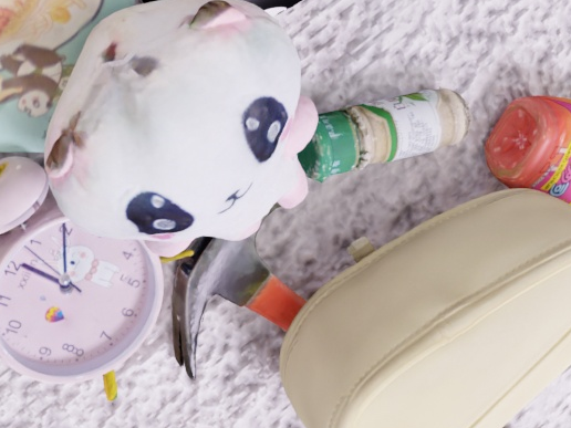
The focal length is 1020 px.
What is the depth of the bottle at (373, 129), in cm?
63.3
